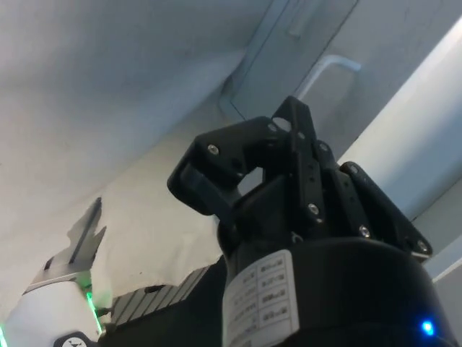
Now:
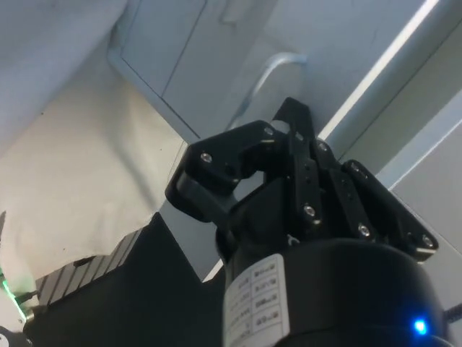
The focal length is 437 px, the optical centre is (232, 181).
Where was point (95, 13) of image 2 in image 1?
[217, 64]
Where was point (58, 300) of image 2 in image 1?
[123, 324]
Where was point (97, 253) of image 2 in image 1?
[167, 282]
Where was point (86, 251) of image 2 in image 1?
[158, 278]
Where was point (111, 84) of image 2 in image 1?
[214, 126]
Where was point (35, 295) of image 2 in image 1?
[110, 312]
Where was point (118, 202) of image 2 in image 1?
[195, 235]
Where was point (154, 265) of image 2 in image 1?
[214, 305]
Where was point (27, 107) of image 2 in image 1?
[147, 137]
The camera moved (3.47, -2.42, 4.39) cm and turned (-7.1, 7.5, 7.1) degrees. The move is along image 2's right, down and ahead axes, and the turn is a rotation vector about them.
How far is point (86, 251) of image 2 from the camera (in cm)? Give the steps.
Match in image 1: (158, 278)
Lens distortion: small
Corrected for the turn = (158, 278) rotated by (7.1, -7.5, -7.1) degrees = (109, 236)
Disparity in x = 109 - 86 = 23 px
Pixels from centre = 109 - 232 = -123 px
Depth = (focal length × move right - pixels from centre × move ahead) / disparity = (437 × 3.47 - (-123) × 4.39) / 23 = (1516.39 - (-539.97)) / 23 = 2056.36 / 23 = 89.4 cm
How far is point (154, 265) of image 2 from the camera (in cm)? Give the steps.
Match in image 1: (214, 305)
Lens distortion: small
Corrected for the turn = (214, 305) rotated by (7.1, -7.5, -7.1) degrees = (169, 254)
Disparity in x = 169 - 154 = 15 px
Pixels from centre = 169 - 232 = -63 px
Depth = (focal length × move right - pixels from centre × move ahead) / disparity = (437 × 3.47 - (-63) × 4.39) / 15 = (1516.39 - (-276.57)) / 15 = 1792.96 / 15 = 119.5 cm
